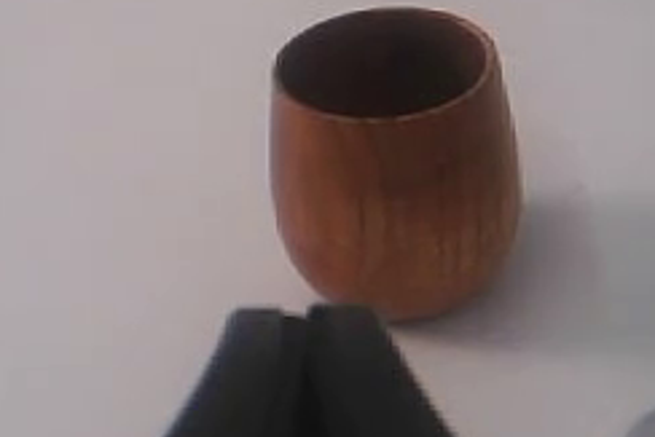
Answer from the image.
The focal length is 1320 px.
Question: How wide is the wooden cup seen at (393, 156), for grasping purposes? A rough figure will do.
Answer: The wooden cup seen at (393, 156): about 7 centimeters.

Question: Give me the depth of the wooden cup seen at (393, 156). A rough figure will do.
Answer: Depth: 36 centimeters.

